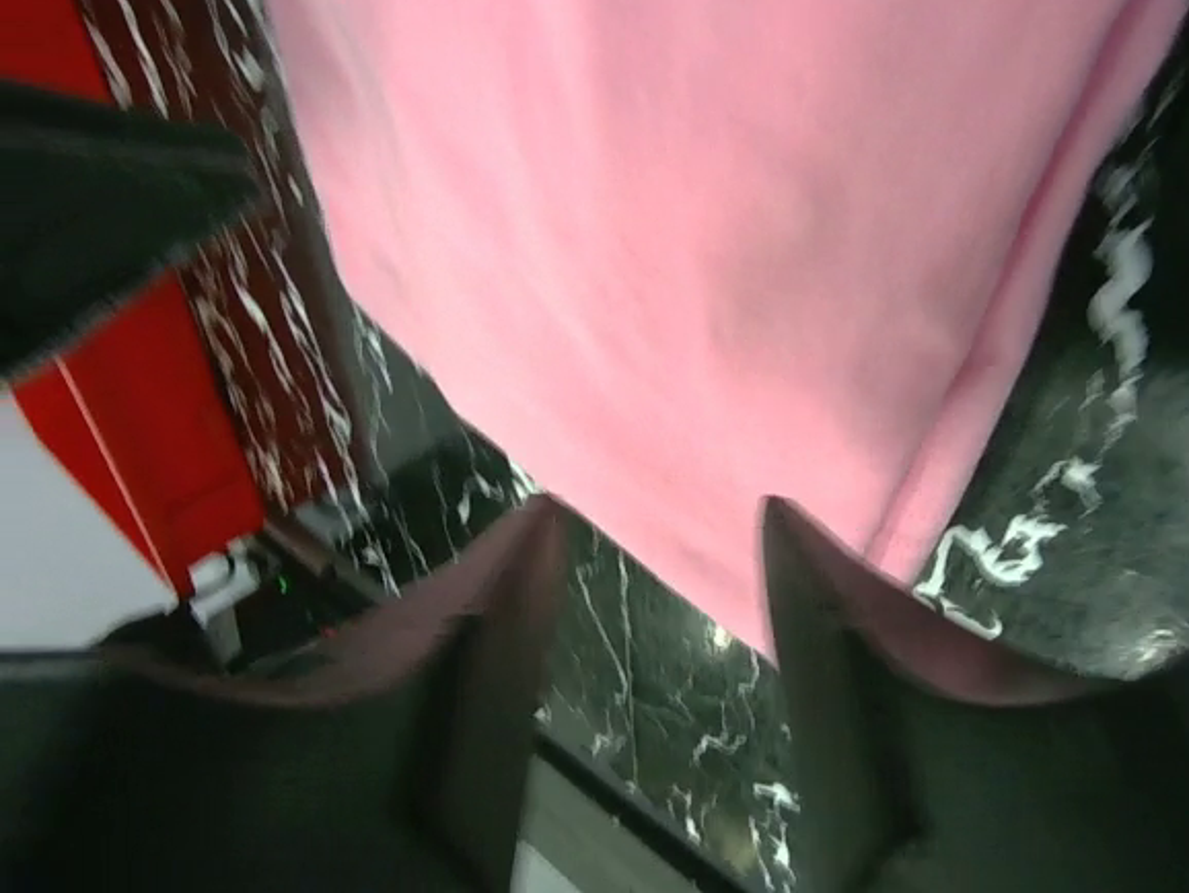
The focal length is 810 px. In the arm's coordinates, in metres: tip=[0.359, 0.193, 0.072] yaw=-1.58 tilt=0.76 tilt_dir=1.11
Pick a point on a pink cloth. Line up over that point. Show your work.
Pink cloth: pixel (706, 192)
Going straight down, the gripper lands at: (794, 410)
Error right in the picture ≈ -0.024 m
Error up in the picture ≈ 0.045 m
Picture right, in the arm's axes = (cos(yaw), sin(yaw)) = (cos(-1.58), sin(-1.58)) = (-0.009, -1.000)
Picture up, in the arm's axes = (-sin(yaw), cos(yaw)) = (1.000, -0.009)
Move = error right * picture right + error up * picture up = -0.024 * (-0.009, -1.000) + 0.045 * (1.000, -0.009) = (0.045, 0.024) m
Goal = tip + move = (0.359, 0.193) + (0.045, 0.024) = (0.404, 0.217) m
Distance to move = sqrt(0.045^2 + 0.024^2) = 0.051 m
Lined up already (within 0.02 m)? 0.051 >= 0.02, so no
